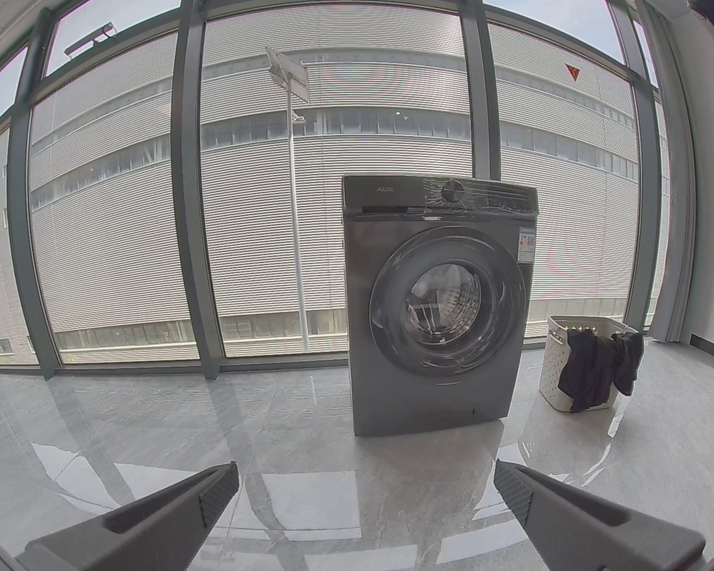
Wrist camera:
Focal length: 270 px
**Question:** What depth would a depth sensor at the camera report for the machine at column 439, row 301?
**Answer:** 0.795 m.

**Question:** which of the spot at column 391, row 320 and the spot at column 191, row 281 does the camera see from farther away
**Answer:** The spot at column 191, row 281.

**Question:** For this image, determine the depth of the spot at column 425, row 409.
**Answer:** 0.831 m.

**Question:** I'd like the distance from the camera to the spot at column 414, row 298.
**Answer:** 0.781 m.

**Question:** What is the depth value of the spot at column 223, row 386?
**Answer:** 1.230 m.

**Question:** Could you estimate how far the spot at column 554, row 178 is from the camera?
**Answer:** 1.379 m.

**Question:** If I'm looking through this camera, how far away is the spot at column 232, row 328?
**Answer:** 1.425 m.

